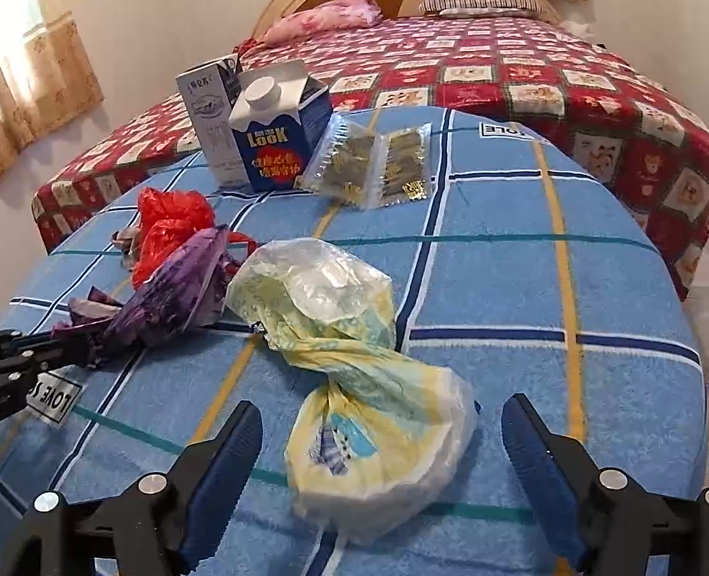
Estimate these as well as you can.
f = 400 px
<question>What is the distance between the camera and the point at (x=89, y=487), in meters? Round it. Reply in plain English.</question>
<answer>From the viewpoint of this photo, the point at (x=89, y=487) is 0.15 meters away.</answer>
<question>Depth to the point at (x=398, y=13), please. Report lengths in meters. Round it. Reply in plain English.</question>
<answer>From the viewpoint of this photo, the point at (x=398, y=13) is 1.96 meters away.</answer>
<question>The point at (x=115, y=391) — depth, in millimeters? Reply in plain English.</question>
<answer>From the viewpoint of this photo, the point at (x=115, y=391) is 202 millimeters away.</answer>
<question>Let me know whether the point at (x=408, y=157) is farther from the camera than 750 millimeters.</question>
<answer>no</answer>
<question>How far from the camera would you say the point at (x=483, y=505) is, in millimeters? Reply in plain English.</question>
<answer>In camera coordinates, the point at (x=483, y=505) has a depth of 113 millimeters.</answer>
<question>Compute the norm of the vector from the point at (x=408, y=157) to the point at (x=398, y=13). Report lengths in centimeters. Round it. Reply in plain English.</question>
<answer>The 3D distance between the point at (x=408, y=157) and the point at (x=398, y=13) comes to 226 centimeters.</answer>
